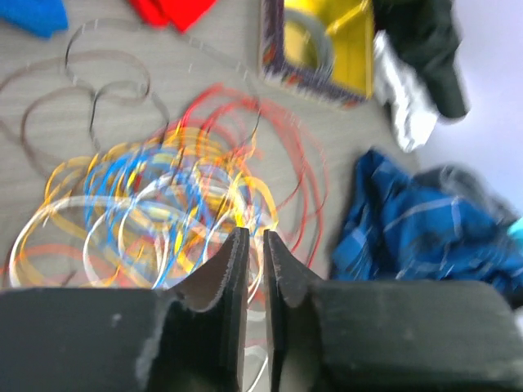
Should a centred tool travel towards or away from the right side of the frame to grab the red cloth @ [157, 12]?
away from
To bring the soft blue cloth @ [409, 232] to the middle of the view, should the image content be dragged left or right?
left
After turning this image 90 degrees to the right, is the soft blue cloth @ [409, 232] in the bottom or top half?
bottom
